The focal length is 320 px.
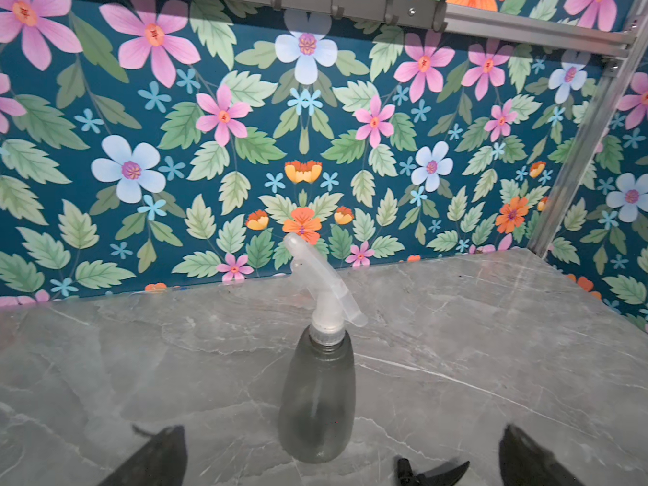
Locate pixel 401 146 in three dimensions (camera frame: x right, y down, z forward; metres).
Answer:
(0.140, -0.160, 0.576)

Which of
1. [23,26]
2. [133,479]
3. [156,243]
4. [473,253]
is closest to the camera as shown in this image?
[133,479]

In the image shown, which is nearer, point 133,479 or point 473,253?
point 133,479

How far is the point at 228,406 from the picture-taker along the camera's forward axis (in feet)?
1.23

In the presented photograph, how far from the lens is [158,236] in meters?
0.54

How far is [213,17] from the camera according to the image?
43.2cm

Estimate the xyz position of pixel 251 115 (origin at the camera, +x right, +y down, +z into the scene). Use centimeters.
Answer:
(-10.6, -17.6, 49.6)

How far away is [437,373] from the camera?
1.417 feet

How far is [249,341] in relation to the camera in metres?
0.46

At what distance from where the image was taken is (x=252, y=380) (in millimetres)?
407

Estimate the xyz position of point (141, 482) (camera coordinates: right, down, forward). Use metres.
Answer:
(-0.042, 0.053, 0.075)

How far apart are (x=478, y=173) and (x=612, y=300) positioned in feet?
1.25

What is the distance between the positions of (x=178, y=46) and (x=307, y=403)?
436 millimetres

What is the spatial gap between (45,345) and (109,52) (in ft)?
1.17

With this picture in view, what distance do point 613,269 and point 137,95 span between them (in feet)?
2.94

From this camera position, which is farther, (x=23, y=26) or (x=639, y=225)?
(x=639, y=225)

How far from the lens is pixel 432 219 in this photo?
26.22 inches

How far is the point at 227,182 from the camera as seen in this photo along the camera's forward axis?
532 millimetres

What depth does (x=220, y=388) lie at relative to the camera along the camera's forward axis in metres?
0.39

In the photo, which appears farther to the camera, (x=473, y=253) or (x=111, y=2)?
(x=473, y=253)

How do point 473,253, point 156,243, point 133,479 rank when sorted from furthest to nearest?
1. point 473,253
2. point 156,243
3. point 133,479

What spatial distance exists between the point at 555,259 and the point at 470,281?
293 mm

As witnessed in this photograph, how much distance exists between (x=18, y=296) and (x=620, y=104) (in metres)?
1.09
